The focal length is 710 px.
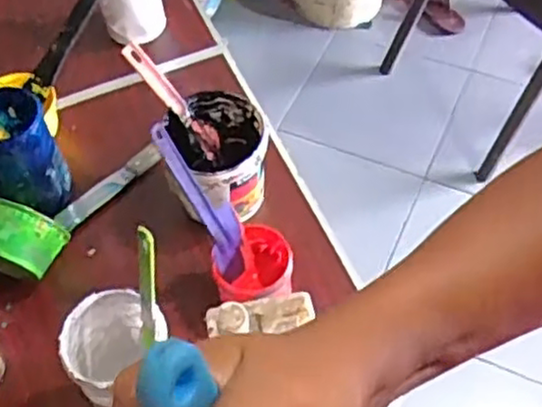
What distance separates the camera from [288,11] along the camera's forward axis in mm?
2139

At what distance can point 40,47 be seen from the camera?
44.19 inches

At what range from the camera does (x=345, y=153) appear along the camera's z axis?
1.812 m

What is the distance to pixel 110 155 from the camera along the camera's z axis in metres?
0.989

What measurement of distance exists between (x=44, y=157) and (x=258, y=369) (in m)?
0.709

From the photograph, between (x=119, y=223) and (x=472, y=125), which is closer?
(x=119, y=223)

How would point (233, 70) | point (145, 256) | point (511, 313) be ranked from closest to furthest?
point (511, 313)
point (145, 256)
point (233, 70)

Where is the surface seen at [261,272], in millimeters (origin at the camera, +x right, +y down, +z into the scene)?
(-12, 83, 862)

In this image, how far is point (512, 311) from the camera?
0.326m

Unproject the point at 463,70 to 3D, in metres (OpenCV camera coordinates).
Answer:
(0.523, -0.362, 1.950)

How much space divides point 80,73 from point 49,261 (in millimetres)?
442

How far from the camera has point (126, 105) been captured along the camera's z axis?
3.356ft

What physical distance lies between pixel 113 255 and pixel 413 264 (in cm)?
61.7

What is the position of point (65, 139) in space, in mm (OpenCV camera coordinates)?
(-288, -90, 987)

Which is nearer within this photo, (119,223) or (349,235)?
(119,223)

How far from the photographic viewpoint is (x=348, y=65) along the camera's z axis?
1982 mm

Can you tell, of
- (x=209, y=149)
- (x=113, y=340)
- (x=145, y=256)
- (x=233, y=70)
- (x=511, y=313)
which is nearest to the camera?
(x=511, y=313)

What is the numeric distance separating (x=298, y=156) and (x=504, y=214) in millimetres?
1430

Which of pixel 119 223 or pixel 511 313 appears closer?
pixel 511 313

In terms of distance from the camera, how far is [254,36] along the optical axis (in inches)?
76.65

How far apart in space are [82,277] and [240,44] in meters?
1.193

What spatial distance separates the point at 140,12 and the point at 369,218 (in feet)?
2.853

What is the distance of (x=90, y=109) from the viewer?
101.3 centimetres
